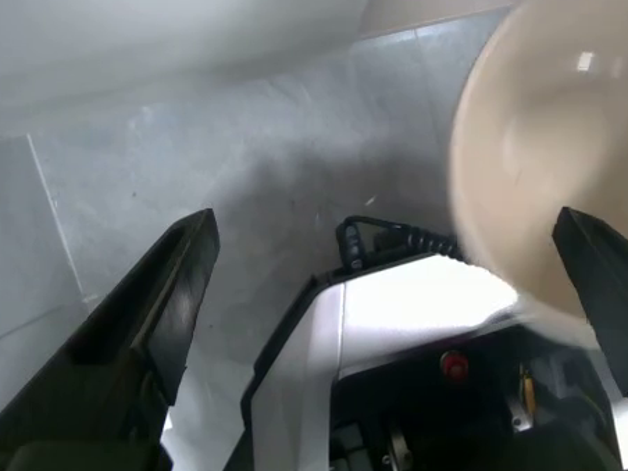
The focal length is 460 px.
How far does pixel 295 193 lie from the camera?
645 mm

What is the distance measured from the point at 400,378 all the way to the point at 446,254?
135mm

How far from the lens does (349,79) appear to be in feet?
2.051

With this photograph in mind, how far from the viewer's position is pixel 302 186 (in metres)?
0.644

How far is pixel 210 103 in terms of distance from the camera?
2.020 ft

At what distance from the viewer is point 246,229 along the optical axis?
0.650 m

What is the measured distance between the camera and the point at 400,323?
1.452 ft

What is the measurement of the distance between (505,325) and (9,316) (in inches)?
20.94

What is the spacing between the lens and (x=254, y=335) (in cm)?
68.2

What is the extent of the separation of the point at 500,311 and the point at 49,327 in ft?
1.731

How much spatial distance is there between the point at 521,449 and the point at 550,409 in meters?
0.063

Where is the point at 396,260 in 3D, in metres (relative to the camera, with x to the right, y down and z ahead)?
(0.084, 0.025, 0.450)

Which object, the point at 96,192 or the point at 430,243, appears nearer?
the point at 430,243

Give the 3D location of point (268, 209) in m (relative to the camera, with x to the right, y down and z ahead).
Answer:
(-0.062, -0.037, 0.646)

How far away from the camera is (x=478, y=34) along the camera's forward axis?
627 mm

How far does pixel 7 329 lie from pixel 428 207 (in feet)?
1.771

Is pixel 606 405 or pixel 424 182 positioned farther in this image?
pixel 424 182

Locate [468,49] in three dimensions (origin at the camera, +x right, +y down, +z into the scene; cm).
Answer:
(22.1, -26.6, 63.0)

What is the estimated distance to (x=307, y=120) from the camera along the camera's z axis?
628mm

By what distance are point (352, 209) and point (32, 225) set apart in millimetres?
407

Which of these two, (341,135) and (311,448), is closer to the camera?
(311,448)
